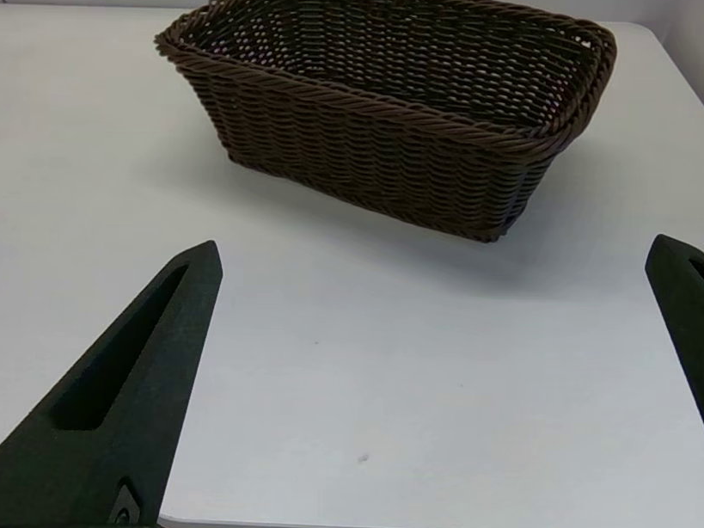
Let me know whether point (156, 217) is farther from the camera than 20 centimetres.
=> yes
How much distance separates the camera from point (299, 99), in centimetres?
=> Estimated at 35.2 centimetres.
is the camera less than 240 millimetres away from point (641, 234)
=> no
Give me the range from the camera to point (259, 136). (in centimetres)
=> The camera is 41.5 centimetres from point (259, 136).
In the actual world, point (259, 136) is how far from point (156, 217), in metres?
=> I get 0.096 metres.
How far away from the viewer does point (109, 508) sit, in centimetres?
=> 7.3 centimetres.
